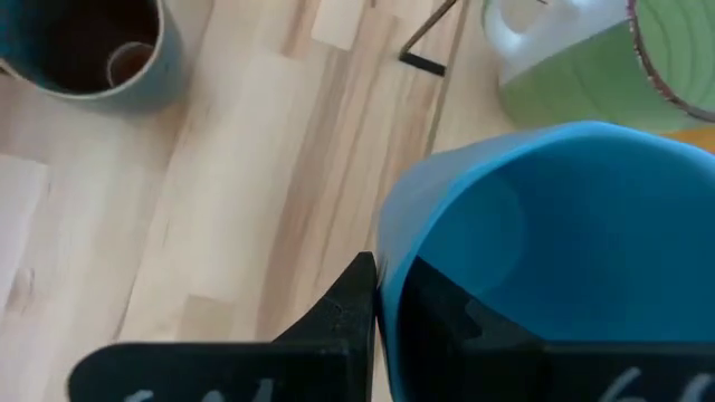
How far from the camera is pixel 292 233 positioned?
13.92 inches

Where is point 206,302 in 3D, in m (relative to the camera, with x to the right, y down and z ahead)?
(-0.138, 0.092, 0.336)

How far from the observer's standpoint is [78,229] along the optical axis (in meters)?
0.32

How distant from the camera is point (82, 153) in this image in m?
0.32

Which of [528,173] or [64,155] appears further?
[64,155]

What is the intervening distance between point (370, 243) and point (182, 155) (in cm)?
19.8

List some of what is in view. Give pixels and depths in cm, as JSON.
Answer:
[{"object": "green mug", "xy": [592, 67], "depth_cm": 15.3}]

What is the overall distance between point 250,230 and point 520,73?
259 mm

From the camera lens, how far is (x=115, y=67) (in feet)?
1.02

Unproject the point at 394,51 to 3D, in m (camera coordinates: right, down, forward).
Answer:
(0.042, -0.157, 0.376)

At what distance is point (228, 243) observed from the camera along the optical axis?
1.120 feet

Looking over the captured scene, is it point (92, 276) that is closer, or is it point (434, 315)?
point (434, 315)

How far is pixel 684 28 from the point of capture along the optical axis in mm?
173

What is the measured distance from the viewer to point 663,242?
0.11 meters

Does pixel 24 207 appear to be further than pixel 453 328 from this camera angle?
Yes

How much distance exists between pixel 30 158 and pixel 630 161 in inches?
16.20

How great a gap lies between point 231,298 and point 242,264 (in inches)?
1.33

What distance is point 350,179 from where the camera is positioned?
0.37 m
